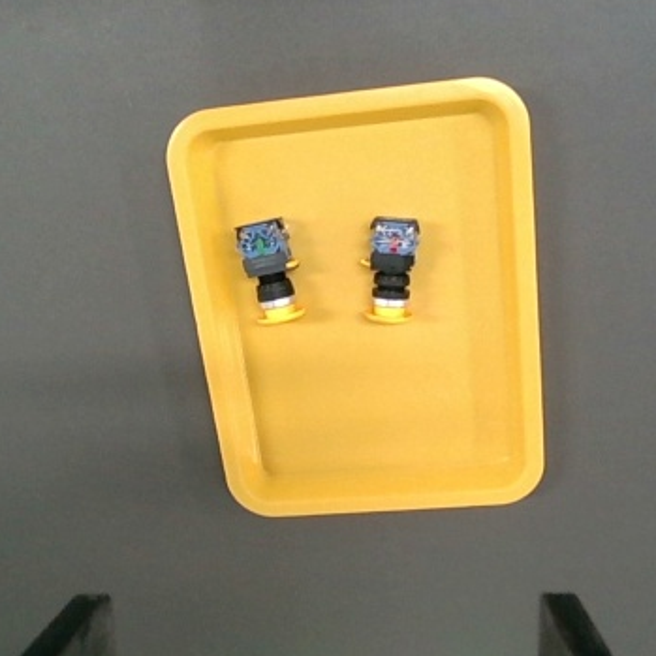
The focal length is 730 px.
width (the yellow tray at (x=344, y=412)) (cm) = 26.4
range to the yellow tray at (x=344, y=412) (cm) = 61.9
